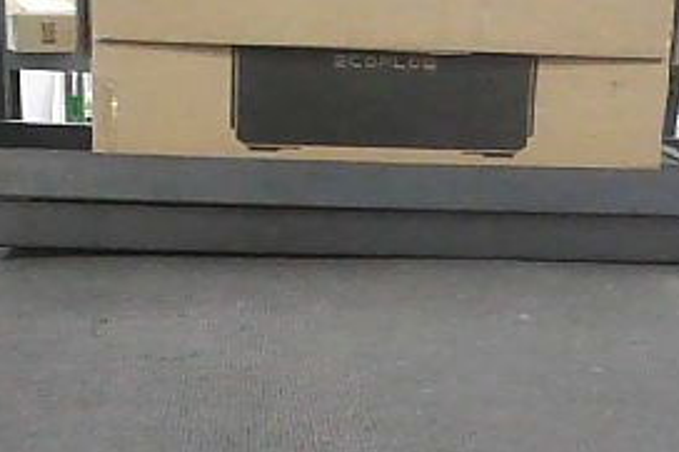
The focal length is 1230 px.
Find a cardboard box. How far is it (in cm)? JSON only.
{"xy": [385, 18], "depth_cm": 99.1}
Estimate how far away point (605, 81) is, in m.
1.009
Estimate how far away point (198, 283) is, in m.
0.940
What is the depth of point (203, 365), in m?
0.748
